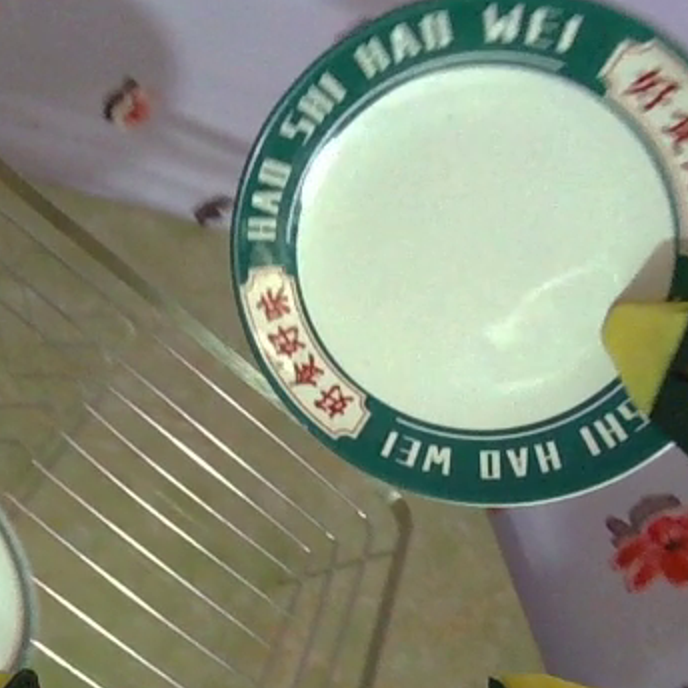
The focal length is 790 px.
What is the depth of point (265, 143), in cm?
27.9
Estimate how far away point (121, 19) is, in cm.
52.5
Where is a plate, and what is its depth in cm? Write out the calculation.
Pixel: (501, 163)
Edge pixels: (353, 463), (633, 19)
Size in the image = √((633 - 353)² + (463 - 19)²) = 525 px
Real size ≈ 17.8 cm
Depth = focal length · real size / size in the image = 790 · 17.8 / 525 = 26.8 cm
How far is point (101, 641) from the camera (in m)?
0.478
